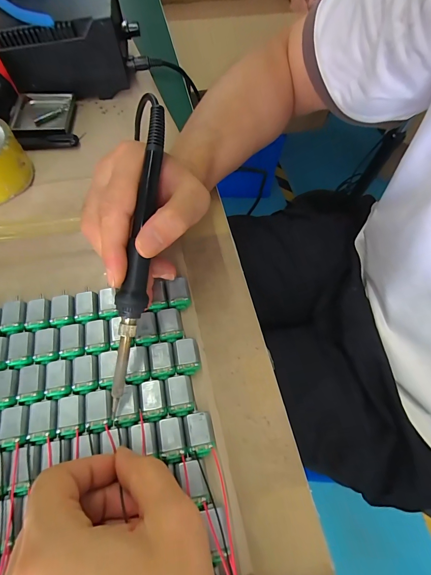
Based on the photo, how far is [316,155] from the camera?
51.18 inches

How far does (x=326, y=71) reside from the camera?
290 mm

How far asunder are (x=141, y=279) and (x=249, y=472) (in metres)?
0.152

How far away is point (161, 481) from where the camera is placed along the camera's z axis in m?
0.158

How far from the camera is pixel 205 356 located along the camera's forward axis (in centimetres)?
24.6

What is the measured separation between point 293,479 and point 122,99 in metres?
0.446

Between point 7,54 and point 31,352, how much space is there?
0.336 m

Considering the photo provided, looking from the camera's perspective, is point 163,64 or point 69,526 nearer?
point 69,526

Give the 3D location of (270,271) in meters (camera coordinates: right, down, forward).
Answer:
(0.070, -0.023, 0.400)

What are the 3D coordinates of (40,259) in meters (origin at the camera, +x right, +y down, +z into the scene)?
(-0.164, -0.027, 0.265)

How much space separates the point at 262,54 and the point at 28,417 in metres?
0.430

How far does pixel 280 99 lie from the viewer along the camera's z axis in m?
0.329

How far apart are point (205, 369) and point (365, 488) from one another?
0.856ft

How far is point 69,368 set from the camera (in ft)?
0.727

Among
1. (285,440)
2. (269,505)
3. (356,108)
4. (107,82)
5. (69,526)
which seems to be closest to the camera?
(69,526)

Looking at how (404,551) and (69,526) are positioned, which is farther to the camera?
(404,551)

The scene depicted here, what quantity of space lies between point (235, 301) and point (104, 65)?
321 mm

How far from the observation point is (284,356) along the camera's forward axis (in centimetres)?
38.3

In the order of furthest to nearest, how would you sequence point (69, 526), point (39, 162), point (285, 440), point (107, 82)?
1. point (107, 82)
2. point (39, 162)
3. point (285, 440)
4. point (69, 526)

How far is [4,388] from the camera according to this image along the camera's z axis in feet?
0.686

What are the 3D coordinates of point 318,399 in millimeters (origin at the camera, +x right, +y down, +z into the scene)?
(112, 123, 349)

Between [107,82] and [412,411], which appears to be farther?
[107,82]

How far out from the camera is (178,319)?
0.245 m
